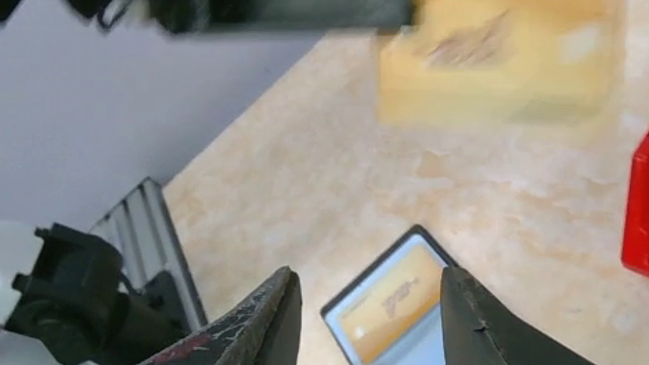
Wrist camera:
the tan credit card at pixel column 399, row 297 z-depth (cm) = 43.1
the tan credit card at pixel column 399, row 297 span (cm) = 8.8
